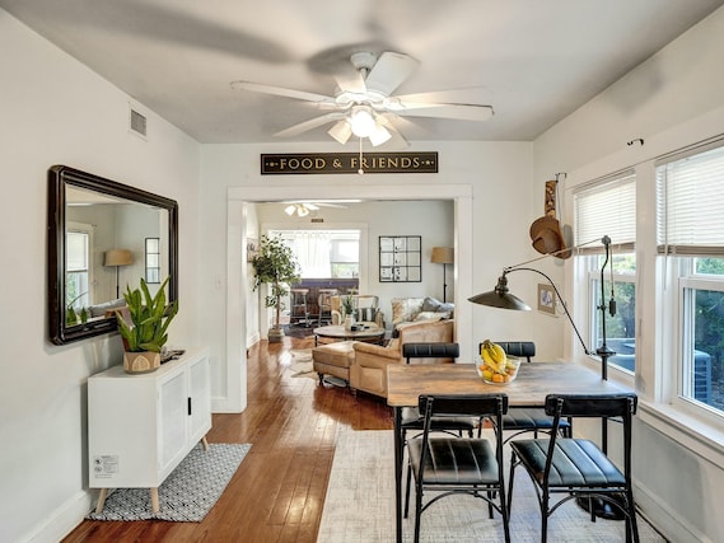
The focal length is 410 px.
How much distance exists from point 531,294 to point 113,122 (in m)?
3.56

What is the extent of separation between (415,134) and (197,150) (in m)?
2.02

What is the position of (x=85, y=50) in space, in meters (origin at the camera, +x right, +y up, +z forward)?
(-1.46, 1.17, 2.22)

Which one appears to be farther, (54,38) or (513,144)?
(513,144)

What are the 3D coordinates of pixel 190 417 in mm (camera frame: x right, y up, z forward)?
(-1176, -1004, 2857)

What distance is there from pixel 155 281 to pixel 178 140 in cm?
125

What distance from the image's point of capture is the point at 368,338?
5640 millimetres

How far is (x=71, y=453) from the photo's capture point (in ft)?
7.59

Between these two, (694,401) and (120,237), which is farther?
(120,237)

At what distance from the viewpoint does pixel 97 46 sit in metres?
2.18

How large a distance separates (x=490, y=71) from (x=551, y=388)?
73.0 inches

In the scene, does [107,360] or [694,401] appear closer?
[694,401]

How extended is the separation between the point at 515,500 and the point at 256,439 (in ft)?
6.65

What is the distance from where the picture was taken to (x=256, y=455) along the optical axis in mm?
3126

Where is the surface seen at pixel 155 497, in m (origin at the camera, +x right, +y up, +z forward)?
(-1.19, -1.31, 2.41)

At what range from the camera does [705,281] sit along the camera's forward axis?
1.94 m

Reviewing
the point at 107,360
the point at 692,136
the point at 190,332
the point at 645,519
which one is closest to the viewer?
the point at 692,136

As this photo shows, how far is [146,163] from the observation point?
3062 millimetres

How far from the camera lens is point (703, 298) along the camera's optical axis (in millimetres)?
2005

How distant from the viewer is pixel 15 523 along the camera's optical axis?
6.41 ft

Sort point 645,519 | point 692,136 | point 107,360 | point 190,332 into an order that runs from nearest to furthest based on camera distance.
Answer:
point 692,136 → point 645,519 → point 107,360 → point 190,332

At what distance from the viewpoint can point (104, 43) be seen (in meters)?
2.16

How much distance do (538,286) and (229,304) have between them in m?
2.88
